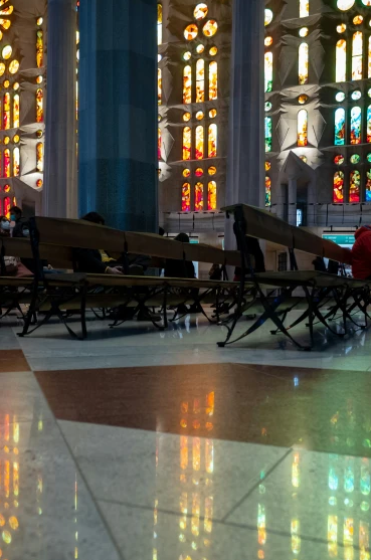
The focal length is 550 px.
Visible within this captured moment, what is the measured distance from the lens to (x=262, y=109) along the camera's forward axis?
1751 cm

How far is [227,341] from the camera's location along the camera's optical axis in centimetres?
356

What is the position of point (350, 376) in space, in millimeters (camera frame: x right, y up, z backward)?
(674, -395, -2228)

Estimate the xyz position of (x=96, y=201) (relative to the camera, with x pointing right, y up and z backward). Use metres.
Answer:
(-1.32, 1.15, -8.15)

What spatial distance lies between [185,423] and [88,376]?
2.91ft

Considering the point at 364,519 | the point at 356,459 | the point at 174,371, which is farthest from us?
the point at 174,371

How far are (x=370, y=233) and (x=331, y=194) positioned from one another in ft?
70.6

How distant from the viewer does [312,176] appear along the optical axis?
87.1 ft

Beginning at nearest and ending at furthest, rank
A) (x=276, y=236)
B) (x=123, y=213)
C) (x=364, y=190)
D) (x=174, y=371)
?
(x=174, y=371)
(x=276, y=236)
(x=123, y=213)
(x=364, y=190)

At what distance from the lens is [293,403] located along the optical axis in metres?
1.69

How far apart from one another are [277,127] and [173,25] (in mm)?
7857

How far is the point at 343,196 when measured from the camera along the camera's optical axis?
26.8 metres

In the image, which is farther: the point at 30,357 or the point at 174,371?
the point at 30,357

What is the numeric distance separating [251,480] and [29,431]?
62cm

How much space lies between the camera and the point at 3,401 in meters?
1.71

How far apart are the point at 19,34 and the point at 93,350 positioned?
3321 centimetres

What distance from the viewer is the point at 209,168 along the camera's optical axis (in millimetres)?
28649

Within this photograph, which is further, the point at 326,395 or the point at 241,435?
the point at 326,395

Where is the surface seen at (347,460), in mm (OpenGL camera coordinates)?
(337, -376, -1126)

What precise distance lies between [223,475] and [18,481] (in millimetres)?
383

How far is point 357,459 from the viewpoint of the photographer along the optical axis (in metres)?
1.13

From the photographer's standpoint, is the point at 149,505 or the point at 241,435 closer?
the point at 149,505

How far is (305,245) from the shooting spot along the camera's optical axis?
4.53 metres
